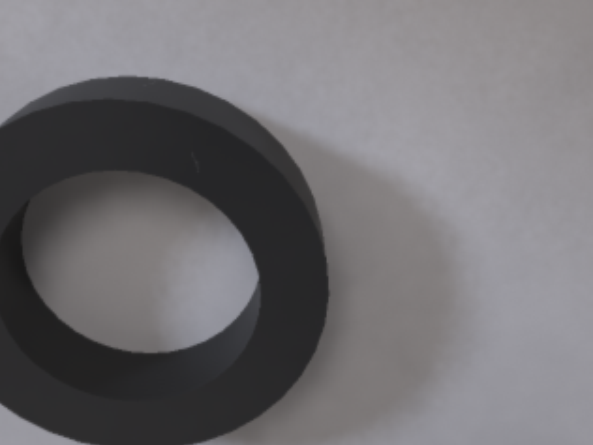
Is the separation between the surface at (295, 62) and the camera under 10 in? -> yes
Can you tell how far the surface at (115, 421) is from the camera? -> Looks like 21.4 cm.
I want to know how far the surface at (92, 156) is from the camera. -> The camera is 17.6 cm from the surface at (92, 156).
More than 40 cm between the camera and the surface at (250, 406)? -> no
